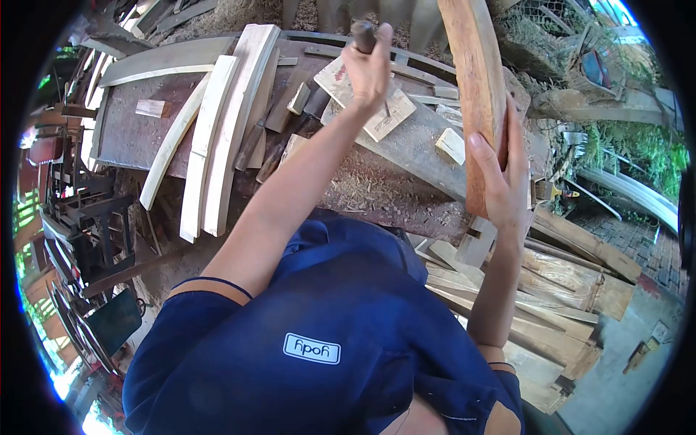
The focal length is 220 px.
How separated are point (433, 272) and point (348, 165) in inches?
35.90

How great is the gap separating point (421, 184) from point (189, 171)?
2.223ft

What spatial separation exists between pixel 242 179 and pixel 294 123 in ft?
0.726

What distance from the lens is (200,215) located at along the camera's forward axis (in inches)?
21.95

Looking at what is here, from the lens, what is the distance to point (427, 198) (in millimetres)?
637

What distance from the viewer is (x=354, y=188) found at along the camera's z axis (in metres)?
0.614

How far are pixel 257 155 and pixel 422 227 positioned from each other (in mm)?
519

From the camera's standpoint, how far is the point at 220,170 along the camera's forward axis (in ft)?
1.632

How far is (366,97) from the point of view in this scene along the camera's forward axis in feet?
0.852

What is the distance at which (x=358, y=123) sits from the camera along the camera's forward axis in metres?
0.273

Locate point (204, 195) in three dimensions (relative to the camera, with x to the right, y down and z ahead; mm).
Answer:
(-435, -70, 535)

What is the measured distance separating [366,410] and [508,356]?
1310mm

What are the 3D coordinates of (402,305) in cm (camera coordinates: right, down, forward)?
(4.1, 7.4, 18.2)

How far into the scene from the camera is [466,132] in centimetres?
20.4

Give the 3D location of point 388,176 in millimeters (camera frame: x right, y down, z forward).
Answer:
(95, -121, 611)

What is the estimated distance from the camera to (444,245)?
132.7 cm

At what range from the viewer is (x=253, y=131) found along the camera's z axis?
0.490 meters
